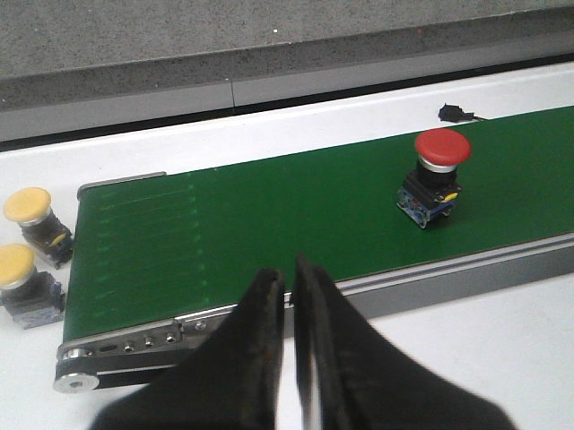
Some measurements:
(1) what is distance of the surface at [330, 17] to the camera
Solution: roughly 57.0 centimetres
(2) Which is more close to camera, the surface at [168, 381] or the surface at [552, 333]?
Solution: the surface at [168, 381]
(3) What's the depth to the surface at [537, 288]?
Solution: roughly 39.9 centimetres
(4) Where along the depth axis is the surface at [343, 260], counting from the camera?
Solution: roughly 34.4 centimetres
(5) I'd like the distance from the camera to the surface at [464, 68].
Solution: roughly 63.4 centimetres
(6) How far off is the surface at [114, 316] from whoever took this picture?
Solution: roughly 31.5 centimetres
(7) If I drew a straight line from the surface at [343, 260] to the surface at [537, 288], how long would it be?
Solution: roughly 19.2 centimetres
